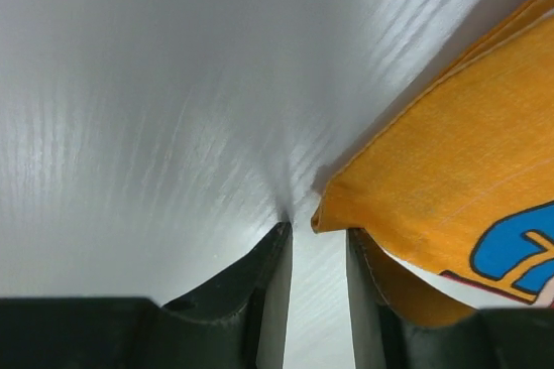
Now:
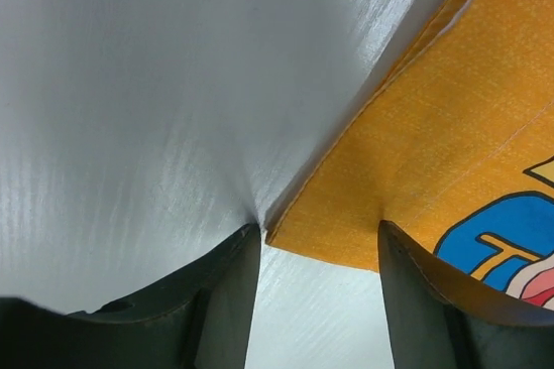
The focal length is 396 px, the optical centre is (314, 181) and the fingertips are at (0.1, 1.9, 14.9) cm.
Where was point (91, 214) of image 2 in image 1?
[123, 174]
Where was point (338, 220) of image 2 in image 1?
[380, 201]
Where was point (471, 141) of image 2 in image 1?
[545, 138]
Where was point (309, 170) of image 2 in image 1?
[359, 147]
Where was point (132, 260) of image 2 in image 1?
[160, 227]
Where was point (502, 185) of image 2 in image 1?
out of view
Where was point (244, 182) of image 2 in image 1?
[283, 163]
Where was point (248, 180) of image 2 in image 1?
[288, 158]
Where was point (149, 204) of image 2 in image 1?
[183, 170]
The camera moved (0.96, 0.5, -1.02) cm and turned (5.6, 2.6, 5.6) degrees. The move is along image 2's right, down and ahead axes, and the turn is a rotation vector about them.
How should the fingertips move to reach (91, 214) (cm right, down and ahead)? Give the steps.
Same point in image 1: (123, 174)
Lens distortion: small
With the camera's turn undone = (123, 174) rotated by (-5.6, -2.6, -5.6) degrees = (101, 233)
Parallax in y = 233 − 214 = 19 px
Pixels from centre = 233 − 181 = 52 px
Depth = (focal length × move down − pixels from centre × move ahead) ÷ parallax = (396 × 0.5 − 52 × (-1.02)) ÷ 19 = (198 − (-53.04)) ÷ 19 = 251.04 ÷ 19 = 13.2 cm
Right of the camera = (x − centre x) × depth ÷ focal length = (91 − 314) × 13.2 ÷ 396 = -7.4 cm
Down from the camera = (y − centre y) × depth ÷ focal length = (214 − 181) × 13.2 ÷ 396 = 1.1 cm
Offset = (right, down, depth) − fingertips = (-7.4, 1.1, 13.2) − (0.1, 1.9, 14.9) = (-7.5, -0.8, -1.7) cm
Between the fingers? no
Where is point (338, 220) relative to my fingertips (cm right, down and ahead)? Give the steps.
Same point in image 1: (380, 201)
Lens distortion: small
With the camera's turn undone = (380, 201) rotated by (-5.6, -2.6, -5.6) degrees = (366, 234)
Parallax in x = 366 − 338 = 28 px
Pixels from centre = 366 − 314 = 52 px
Depth = (focal length × move right − pixels from centre × move ahead) ÷ parallax = (396 × 0.96 − 52 × (-1.02)) ÷ 28 = (380.16 − (-53.04)) ÷ 28 = 433.2 ÷ 28 = 15.5 cm
Right of the camera = (x − centre x) × depth ÷ focal length = (338 − 314) × 15.5 ÷ 396 = 0.9 cm
Down from the camera = (y − centre y) × depth ÷ focal length = (220 − 181) × 15.5 ÷ 396 = 1.5 cm
Offset = (right, down, depth) − fingertips = (0.9, 1.5, 15.5) − (0.1, 1.9, 14.9) = (0.8, -0.4, 0.6) cm
Between the fingers? maybe
